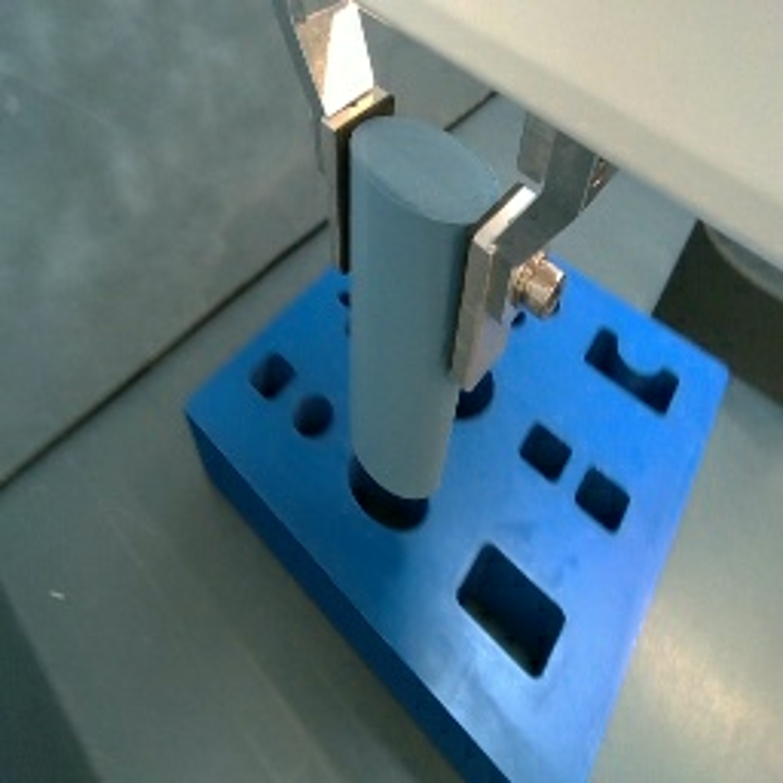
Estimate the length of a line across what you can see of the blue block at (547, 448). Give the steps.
Real size ≈ 24.5 cm
Opposite edges: (339, 625), (680, 337)
Apparent size = √((680 − 339)² + (625 − 337)²) = 446 px
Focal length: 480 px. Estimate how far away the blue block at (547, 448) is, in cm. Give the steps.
Depth = focal length × real size ÷ apparent size = 480 × 24.5 ÷ 446 = 26.4 cm
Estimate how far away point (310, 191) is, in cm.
41.2
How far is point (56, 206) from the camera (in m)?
0.30
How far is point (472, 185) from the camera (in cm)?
12.5
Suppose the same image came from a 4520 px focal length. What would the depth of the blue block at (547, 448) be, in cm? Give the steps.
Depth = focal length × real size ÷ apparent size = 4520 × 24.5 ÷ 446 = 248.3 cm
